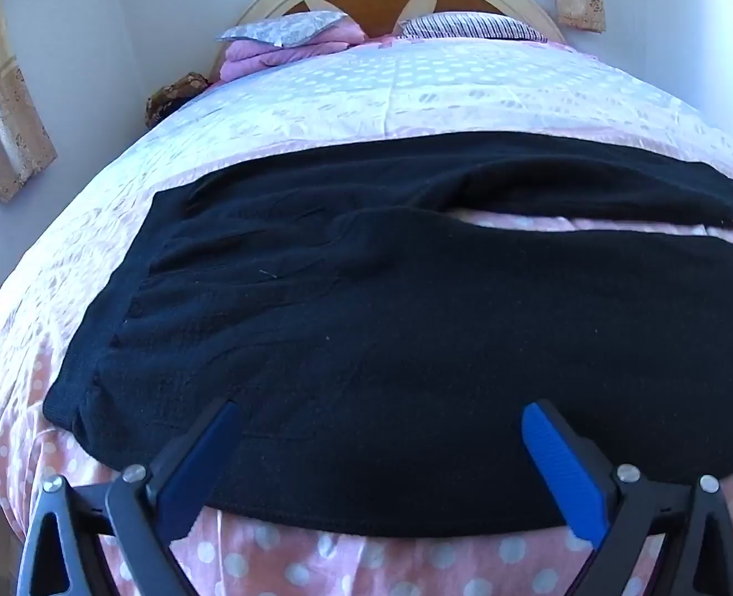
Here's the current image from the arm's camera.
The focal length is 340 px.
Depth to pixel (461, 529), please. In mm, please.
91 mm

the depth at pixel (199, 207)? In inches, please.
11.1 in

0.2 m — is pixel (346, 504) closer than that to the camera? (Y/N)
Y

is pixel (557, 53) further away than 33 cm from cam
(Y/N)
Y

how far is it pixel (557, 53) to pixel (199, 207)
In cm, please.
118.0 cm

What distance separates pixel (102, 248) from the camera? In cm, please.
30.7 cm

